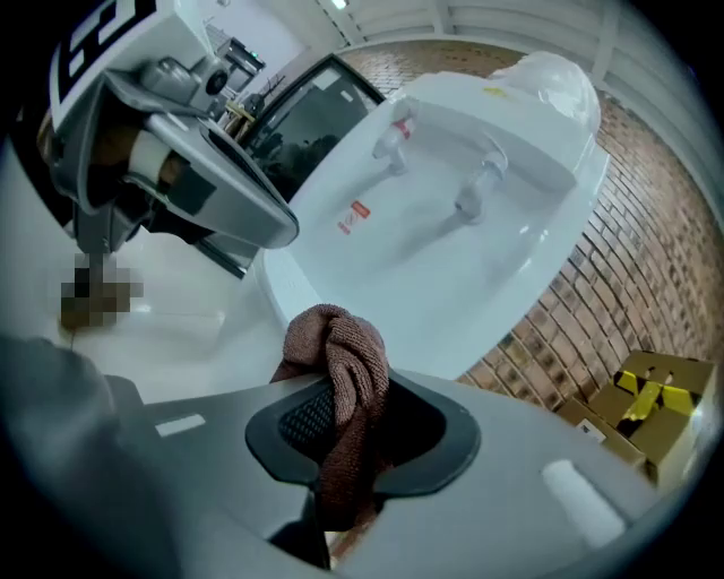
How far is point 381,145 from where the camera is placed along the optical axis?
0.151 meters

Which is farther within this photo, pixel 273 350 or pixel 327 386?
pixel 273 350

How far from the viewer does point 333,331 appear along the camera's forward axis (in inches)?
3.79

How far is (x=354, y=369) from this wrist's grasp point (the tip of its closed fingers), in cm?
2.6

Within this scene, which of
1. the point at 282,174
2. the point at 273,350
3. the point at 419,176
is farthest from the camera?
the point at 282,174

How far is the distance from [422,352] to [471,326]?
49 mm

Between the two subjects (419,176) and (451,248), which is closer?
(451,248)

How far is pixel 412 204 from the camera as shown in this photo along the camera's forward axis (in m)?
0.181

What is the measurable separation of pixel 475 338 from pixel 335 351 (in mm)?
105

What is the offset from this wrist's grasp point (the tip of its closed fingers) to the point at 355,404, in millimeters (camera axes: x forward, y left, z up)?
(-28, -2, -9)

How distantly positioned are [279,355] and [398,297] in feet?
0.552

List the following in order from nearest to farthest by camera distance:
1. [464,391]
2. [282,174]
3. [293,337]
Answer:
1. [464,391]
2. [293,337]
3. [282,174]

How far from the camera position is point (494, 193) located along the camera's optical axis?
140mm

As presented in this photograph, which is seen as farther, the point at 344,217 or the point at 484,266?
the point at 344,217

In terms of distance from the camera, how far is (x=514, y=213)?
131 millimetres

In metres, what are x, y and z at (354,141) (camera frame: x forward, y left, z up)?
(0.196, 0.014, 0.198)

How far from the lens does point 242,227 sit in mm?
80

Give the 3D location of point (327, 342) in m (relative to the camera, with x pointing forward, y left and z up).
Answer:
(0.096, 0.022, -0.034)

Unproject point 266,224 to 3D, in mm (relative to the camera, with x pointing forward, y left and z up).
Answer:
(87, 56, 35)

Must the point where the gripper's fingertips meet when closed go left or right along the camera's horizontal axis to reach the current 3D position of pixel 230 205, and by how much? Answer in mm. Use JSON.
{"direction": "left", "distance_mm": 59}

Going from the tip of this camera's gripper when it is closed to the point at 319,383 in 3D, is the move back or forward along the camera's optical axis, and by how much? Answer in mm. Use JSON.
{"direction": "back", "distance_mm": 27}

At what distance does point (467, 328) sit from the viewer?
0.395 feet

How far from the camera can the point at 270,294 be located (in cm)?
16.6

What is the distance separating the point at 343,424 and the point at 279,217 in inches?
4.68

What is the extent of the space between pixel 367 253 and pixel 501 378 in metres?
0.551

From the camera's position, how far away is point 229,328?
0.922ft

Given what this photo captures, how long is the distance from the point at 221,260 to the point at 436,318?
2.974 ft
